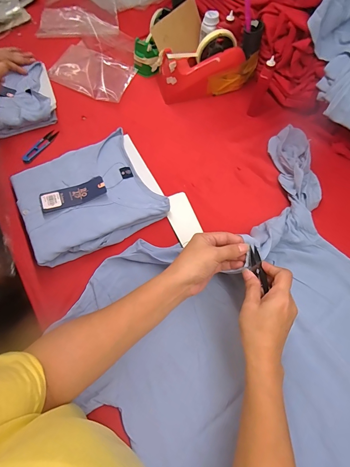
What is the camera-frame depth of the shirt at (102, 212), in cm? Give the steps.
Edges: (34, 256), (167, 198)
Actual size across the view ≈ 28.2 cm
Size in pixels = √((167 - 34)² + (256 - 198)²) = 145 px
Focal length ≈ 270 px
Distance = focal length · actual size / size in pixels = 270 · 28.2 / 145 = 52.5 cm
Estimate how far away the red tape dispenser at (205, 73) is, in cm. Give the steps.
Edges: (159, 89), (258, 51)
Actual size across the view ≈ 23.8 cm
Size in pixels = √((258 - 159)² + (89 - 51)²) = 106 px
Distance = focal length · actual size / size in pixels = 270 · 23.8 / 106 = 60.6 cm
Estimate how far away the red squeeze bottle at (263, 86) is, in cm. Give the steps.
Edges: (272, 56), (252, 116)
Actual size across the view ≈ 13.7 cm
Size in pixels = √((272 - 252)² + (116 - 56)²) = 63 px
Distance = focal length · actual size / size in pixels = 270 · 13.7 / 63 = 58.7 cm
